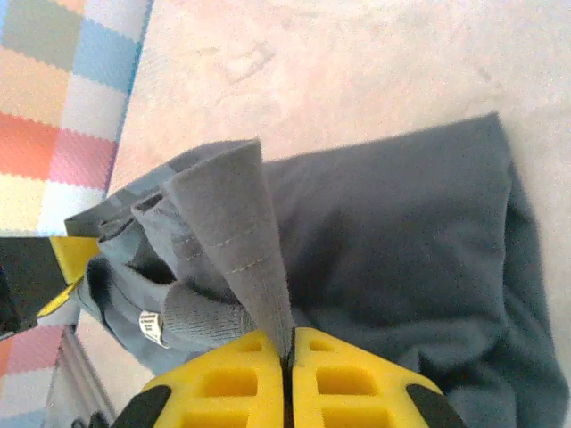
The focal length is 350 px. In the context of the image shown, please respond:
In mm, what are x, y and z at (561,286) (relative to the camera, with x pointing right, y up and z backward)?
(128, -33, -159)

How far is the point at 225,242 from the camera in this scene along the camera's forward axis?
0.075 metres

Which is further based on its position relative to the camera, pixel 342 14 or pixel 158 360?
pixel 342 14

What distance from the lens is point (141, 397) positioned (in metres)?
0.061

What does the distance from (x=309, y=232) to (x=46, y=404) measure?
698 millimetres

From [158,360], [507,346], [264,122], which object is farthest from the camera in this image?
[264,122]

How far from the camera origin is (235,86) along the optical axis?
0.357m

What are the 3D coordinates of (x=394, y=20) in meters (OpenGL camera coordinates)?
(0.077, 0.133, -0.237)

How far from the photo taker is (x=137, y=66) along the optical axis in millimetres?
601

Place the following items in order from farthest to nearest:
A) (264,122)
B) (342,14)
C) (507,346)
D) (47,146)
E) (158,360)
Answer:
1. (47,146)
2. (264,122)
3. (342,14)
4. (158,360)
5. (507,346)

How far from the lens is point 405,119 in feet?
0.731

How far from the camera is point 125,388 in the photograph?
1.455 ft

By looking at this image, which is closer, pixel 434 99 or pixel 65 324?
pixel 434 99

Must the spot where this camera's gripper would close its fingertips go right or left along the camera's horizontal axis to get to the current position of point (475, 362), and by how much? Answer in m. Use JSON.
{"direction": "right", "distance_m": 0.091}

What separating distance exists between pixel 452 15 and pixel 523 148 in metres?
0.095

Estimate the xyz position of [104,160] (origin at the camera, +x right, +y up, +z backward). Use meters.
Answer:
(-0.306, 0.096, -0.605)

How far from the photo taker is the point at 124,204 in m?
0.231

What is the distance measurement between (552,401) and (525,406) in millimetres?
10

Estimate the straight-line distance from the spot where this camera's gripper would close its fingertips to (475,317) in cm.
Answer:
12.0

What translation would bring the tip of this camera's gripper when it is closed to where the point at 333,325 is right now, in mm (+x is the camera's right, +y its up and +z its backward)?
(30, -32, -120)

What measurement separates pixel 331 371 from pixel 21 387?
2.508 ft

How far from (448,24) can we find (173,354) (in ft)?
0.817

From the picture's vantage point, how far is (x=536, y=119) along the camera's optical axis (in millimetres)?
173

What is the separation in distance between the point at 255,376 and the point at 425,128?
0.625ft

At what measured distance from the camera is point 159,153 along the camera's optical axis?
0.458 meters

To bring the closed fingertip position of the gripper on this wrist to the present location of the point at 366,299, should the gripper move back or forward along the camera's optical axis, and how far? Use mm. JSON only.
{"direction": "forward", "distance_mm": 112}

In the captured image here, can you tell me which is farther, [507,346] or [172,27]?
[172,27]
